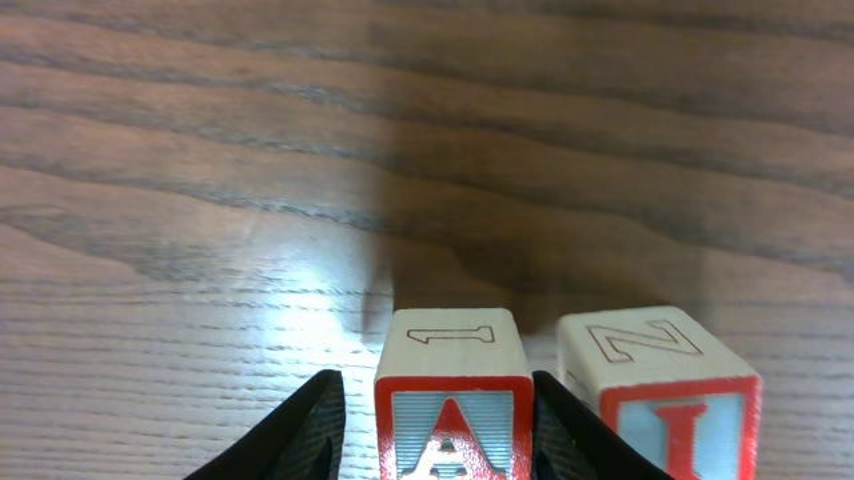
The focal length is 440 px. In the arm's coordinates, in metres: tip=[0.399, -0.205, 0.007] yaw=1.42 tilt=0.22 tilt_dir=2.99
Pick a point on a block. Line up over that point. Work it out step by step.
Block: pixel (455, 382)
Going straight down, the gripper lands at: (426, 393)
Gap right in the picture ≈ 0.005 m
Gap up in the picture ≈ 0.011 m
Picture right, in the arm's axes = (cos(yaw), sin(yaw)) = (cos(1.42), sin(1.42)) = (0.150, 0.989)
Picture up, in the arm's axes = (-sin(yaw), cos(yaw)) = (-0.989, 0.150)
Move = gap right × picture right + gap up × picture up = 0.005 × (0.150, 0.989) + 0.011 × (-0.989, 0.150) = (-0.010, 0.007) m
New position = tip + move = (0.399, -0.205) + (-0.010, 0.007) = (0.389, -0.198) m
Length of the move = √((-0.010)² + 0.007²) = 0.012 m
Already lined up (within 0.02 m)? 0.012 < 0.02, so yes
